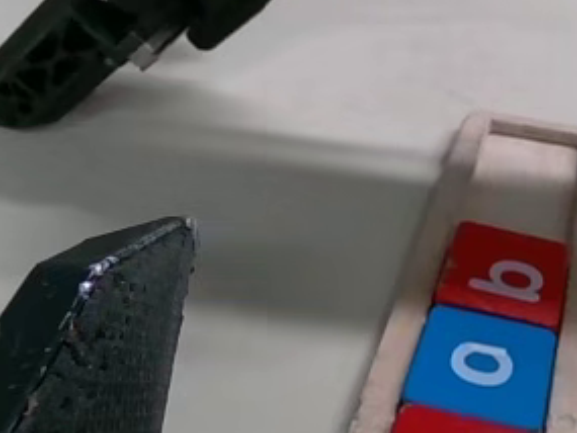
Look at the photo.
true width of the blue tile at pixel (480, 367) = 31 mm.
